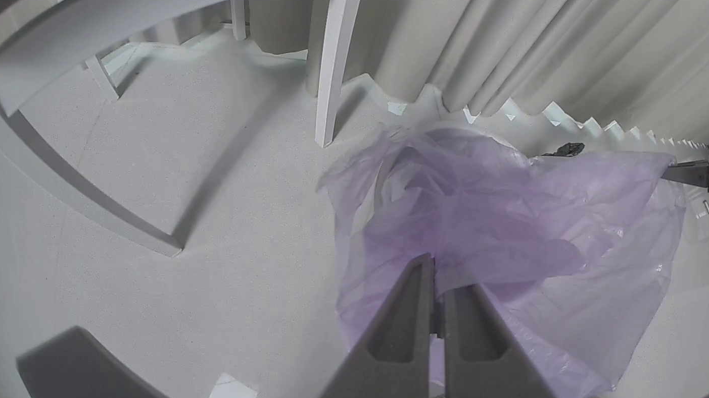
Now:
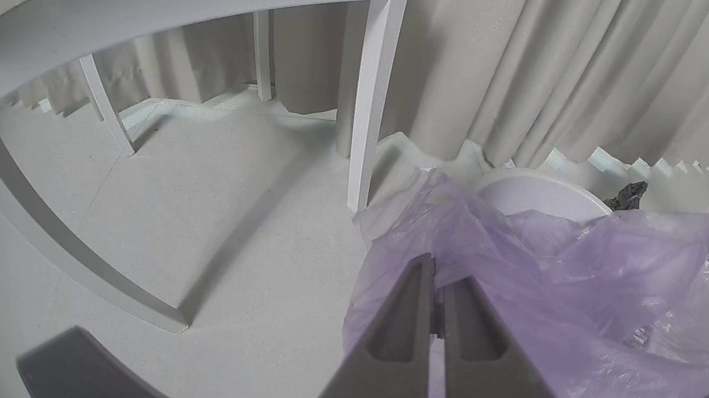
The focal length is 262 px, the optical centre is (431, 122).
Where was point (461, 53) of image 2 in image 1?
[425, 8]
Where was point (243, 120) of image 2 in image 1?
[219, 60]
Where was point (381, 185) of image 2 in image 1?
[347, 123]
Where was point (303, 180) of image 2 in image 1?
[276, 116]
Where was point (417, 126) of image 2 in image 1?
[381, 70]
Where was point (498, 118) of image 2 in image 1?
[457, 68]
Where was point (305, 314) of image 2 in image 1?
[279, 232]
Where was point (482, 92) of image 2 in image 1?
[441, 45]
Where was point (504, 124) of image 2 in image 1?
[462, 75]
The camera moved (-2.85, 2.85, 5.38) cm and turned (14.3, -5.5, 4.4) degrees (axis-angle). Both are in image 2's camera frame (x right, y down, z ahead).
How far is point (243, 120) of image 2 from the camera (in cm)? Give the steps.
Same point in image 1: (219, 60)
Lens distortion: too large to triangulate
Depth ≈ 51.0 cm
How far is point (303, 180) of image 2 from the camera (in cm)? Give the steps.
Same point in image 1: (276, 116)
Lens distortion: too large to triangulate
Depth ≈ 44.9 cm
